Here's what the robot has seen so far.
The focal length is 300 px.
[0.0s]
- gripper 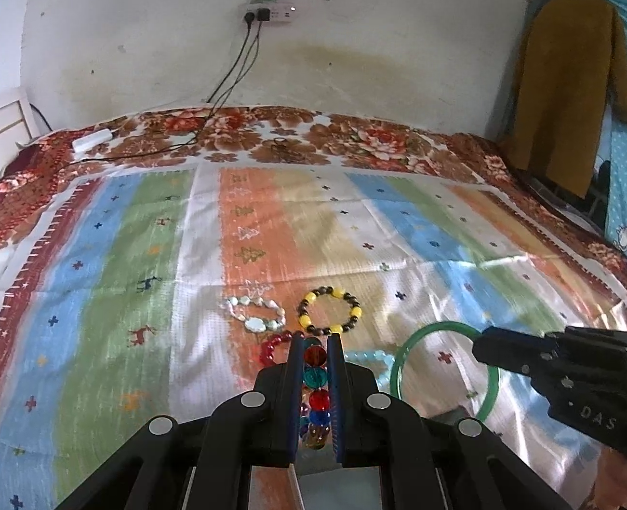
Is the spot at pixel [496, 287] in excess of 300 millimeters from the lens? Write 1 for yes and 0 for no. 1
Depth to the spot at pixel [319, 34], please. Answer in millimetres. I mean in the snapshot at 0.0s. 844
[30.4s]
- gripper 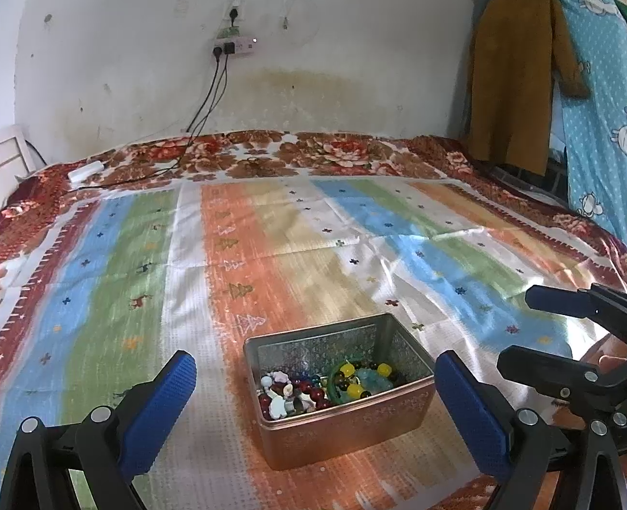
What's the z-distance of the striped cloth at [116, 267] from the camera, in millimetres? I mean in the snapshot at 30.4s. 414
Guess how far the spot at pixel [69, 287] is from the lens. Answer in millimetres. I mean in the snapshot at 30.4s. 354
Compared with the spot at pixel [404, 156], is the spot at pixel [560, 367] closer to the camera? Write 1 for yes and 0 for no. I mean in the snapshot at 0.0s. 1
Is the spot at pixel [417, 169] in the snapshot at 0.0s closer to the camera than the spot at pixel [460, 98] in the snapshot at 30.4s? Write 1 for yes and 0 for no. 1
